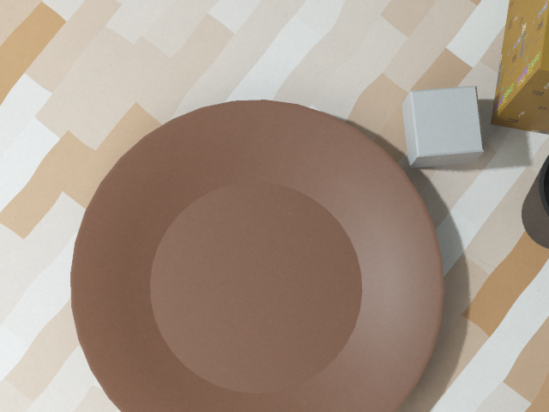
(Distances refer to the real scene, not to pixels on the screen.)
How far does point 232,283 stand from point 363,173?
0.376 ft

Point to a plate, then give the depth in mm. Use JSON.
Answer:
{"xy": [256, 268], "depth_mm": 1346}

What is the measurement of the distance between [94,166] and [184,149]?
6.3 centimetres

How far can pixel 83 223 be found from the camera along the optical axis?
52.06 inches

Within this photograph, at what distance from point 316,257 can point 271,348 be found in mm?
68

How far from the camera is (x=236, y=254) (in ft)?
4.42

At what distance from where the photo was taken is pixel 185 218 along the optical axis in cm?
134.8

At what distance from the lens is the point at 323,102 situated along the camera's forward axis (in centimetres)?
137.1

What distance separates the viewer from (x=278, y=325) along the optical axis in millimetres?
1341

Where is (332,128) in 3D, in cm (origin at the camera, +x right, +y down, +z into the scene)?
(3.9, -5.2, 134.6)

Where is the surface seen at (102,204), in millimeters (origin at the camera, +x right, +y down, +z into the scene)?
(-114, -1, 1328)

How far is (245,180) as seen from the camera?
135.4 cm

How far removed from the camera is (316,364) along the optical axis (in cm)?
133.8

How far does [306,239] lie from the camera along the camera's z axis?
135.1cm

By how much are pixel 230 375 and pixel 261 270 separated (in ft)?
0.24
